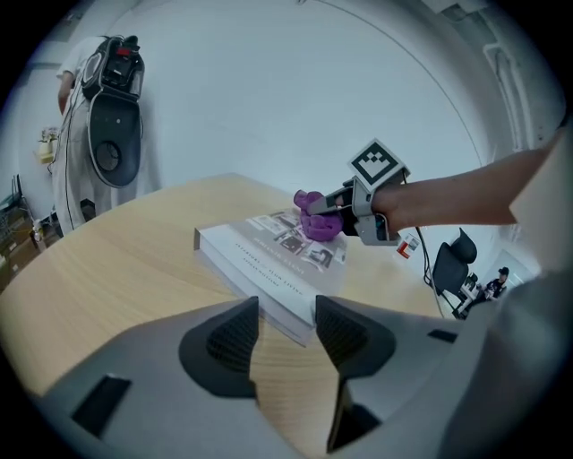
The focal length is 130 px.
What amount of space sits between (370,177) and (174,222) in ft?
1.02

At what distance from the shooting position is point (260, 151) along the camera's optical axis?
0.67 m

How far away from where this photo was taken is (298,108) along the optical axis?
560mm

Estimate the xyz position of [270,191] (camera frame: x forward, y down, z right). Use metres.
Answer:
(0.615, -0.178, -0.070)

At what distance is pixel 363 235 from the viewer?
0.21m

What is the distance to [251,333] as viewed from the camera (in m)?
0.08

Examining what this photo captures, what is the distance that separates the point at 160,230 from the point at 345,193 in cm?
29.9

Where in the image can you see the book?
(268, 255)

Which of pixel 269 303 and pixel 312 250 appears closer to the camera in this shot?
pixel 269 303

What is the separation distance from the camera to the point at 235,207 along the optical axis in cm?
32.3

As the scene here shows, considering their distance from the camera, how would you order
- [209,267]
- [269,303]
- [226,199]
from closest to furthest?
[269,303], [209,267], [226,199]

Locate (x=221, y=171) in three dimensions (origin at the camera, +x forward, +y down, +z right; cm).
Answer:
(70.6, -33.5, -37.3)

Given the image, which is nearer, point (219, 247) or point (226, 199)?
point (219, 247)

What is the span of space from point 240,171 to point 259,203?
42.8 cm

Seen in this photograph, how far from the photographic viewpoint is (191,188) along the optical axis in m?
0.32

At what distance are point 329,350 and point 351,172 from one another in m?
0.83

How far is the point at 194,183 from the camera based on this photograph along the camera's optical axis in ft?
1.19

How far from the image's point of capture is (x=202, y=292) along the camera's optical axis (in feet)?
0.39
